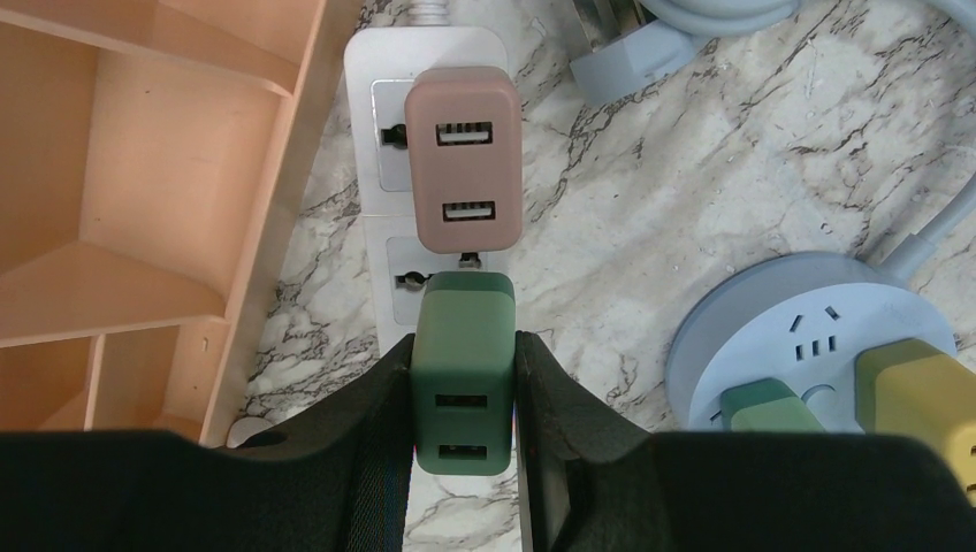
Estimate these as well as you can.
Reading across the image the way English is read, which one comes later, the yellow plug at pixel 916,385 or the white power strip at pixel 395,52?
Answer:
the yellow plug
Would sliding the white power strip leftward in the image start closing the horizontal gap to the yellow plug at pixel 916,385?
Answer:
no
